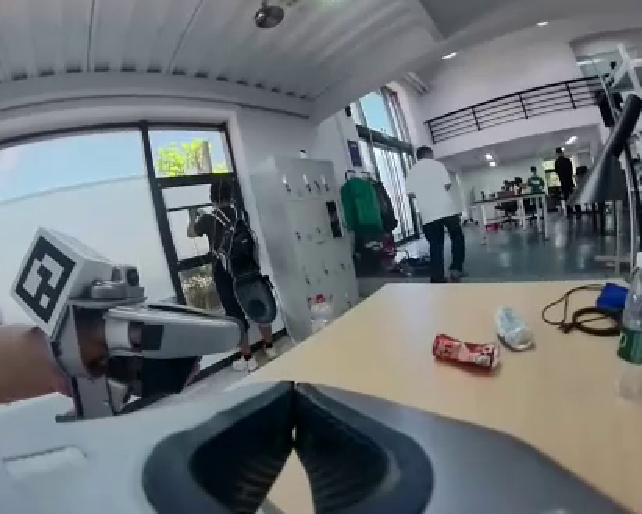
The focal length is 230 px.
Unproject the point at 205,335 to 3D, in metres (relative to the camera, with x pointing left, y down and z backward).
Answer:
(0.089, 0.060, -0.163)

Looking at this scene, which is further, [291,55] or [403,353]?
[291,55]

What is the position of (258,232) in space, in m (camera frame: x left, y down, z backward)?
(0.658, -0.270, -2.434)

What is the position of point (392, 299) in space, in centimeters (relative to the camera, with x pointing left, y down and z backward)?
(-30.0, 17.3, -95.9)

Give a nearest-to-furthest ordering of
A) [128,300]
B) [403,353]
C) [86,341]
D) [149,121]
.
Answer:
1. [86,341]
2. [128,300]
3. [403,353]
4. [149,121]

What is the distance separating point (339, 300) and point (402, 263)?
3.493 ft

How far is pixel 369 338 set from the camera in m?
0.674

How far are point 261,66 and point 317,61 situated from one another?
1.950 ft

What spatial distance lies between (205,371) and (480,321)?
229.7 centimetres

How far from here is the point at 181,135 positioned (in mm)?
2052

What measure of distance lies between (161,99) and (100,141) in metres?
0.693

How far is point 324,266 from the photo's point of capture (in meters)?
2.412

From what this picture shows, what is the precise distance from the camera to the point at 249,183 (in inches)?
93.00

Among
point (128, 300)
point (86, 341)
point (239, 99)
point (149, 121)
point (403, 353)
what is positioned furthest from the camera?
point (239, 99)

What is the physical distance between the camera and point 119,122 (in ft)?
5.240

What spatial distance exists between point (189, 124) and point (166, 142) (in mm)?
344

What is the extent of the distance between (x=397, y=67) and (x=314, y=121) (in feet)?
4.329

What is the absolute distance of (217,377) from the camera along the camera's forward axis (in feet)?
6.496

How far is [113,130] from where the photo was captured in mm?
1581

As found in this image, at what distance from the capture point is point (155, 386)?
168 millimetres

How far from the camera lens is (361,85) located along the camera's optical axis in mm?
2402

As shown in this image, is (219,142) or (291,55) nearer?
(291,55)

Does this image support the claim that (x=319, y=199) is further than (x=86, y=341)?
Yes
